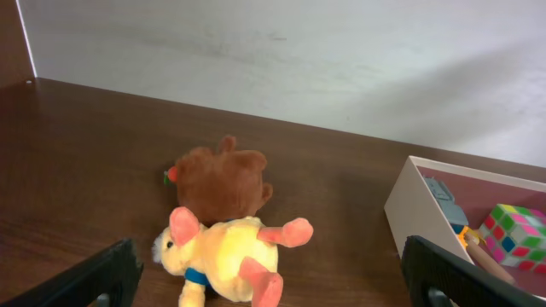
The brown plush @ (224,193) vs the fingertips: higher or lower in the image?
In the image, the brown plush @ (224,193) appears higher than the fingertips.
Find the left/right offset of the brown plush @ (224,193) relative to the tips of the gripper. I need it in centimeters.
Around 5.1cm to the left.
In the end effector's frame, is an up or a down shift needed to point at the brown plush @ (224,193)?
It's down in the gripper's frame.
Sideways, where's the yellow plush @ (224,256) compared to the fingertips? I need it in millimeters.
Maybe 38mm to the left.
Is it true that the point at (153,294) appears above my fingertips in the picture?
No.
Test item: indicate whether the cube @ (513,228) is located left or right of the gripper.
It's right for the cube @ (513,228).
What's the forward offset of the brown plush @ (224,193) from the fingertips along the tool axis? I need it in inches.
Roughly 6.7in ahead of the tips.
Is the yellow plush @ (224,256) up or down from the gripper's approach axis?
The gripper should go down.
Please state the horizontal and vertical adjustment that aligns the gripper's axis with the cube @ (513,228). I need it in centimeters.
Shift 29.3cm to the right and 15.7cm down.
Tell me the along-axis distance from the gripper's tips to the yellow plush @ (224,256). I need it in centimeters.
Looks like 9.0cm.
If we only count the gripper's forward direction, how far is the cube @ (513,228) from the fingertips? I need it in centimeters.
The cube @ (513,228): 19.0cm.
